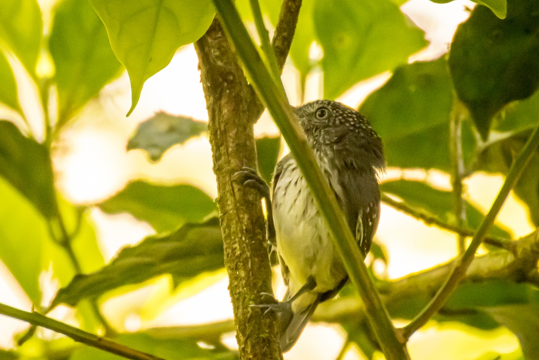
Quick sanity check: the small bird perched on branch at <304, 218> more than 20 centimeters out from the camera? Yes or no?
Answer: Yes.
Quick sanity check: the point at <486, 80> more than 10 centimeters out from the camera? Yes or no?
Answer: Yes.
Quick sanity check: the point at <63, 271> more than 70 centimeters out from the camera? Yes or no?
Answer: No.
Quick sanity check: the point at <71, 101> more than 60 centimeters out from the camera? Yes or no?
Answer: No.
